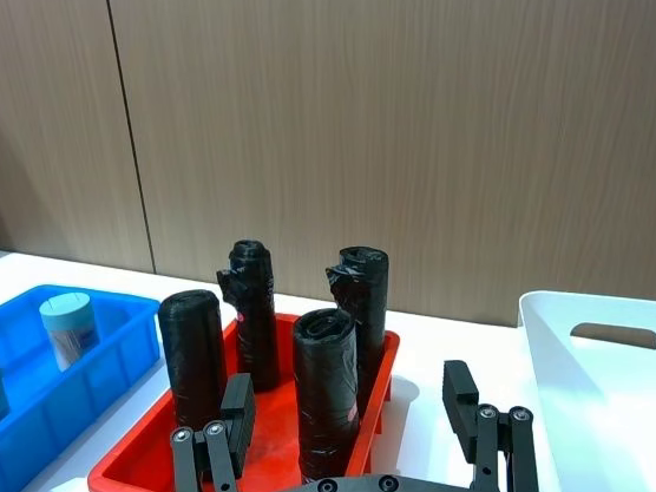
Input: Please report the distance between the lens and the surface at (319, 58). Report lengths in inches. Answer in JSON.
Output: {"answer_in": 21.9}
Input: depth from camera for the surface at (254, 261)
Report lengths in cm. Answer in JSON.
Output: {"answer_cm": 44.2}
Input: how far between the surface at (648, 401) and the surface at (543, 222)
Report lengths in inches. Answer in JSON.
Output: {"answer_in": 8.3}
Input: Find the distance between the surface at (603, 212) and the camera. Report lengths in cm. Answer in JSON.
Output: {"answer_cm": 51.3}
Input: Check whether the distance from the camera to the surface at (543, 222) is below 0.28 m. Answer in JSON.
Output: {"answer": false}
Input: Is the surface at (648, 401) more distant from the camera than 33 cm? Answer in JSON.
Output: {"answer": true}
